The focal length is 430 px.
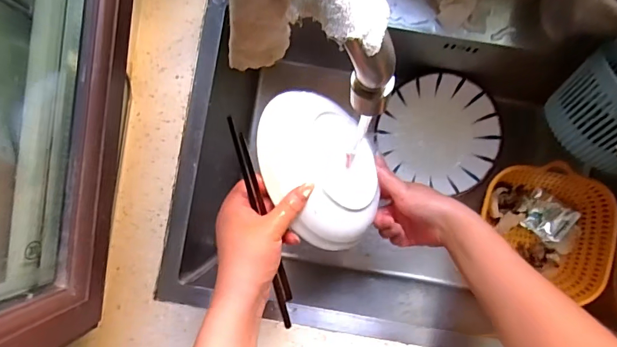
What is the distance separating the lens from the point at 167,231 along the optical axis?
53.0cm

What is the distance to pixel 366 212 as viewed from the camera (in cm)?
50.6

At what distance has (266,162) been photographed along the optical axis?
44.8 cm

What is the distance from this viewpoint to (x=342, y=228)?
484 millimetres

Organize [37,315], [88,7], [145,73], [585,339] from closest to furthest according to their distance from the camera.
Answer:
[37,315]
[88,7]
[585,339]
[145,73]

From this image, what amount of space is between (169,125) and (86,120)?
0.220 metres

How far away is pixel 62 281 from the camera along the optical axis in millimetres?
306

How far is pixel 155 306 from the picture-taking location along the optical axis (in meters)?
0.527

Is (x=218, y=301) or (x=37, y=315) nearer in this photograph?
(x=37, y=315)

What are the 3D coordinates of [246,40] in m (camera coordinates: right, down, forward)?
(-0.039, -0.084, 0.272)

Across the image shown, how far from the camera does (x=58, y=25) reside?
0.311 meters

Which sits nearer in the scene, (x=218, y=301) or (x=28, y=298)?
(x=28, y=298)

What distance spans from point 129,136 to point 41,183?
22.8 cm

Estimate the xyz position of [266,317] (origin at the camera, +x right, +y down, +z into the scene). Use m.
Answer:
(-0.050, 0.176, 0.529)

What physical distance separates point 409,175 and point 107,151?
18.88 inches

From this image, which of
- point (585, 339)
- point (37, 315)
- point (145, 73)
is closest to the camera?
point (37, 315)

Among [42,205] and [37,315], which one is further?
[42,205]

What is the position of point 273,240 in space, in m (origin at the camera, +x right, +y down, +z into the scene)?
(-0.033, 0.063, 0.411)

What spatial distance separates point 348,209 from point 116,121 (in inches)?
9.94

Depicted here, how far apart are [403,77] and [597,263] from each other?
16.07 inches

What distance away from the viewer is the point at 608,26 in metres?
0.425

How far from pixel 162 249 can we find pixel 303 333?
19.8 centimetres

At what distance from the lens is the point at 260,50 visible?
290 millimetres
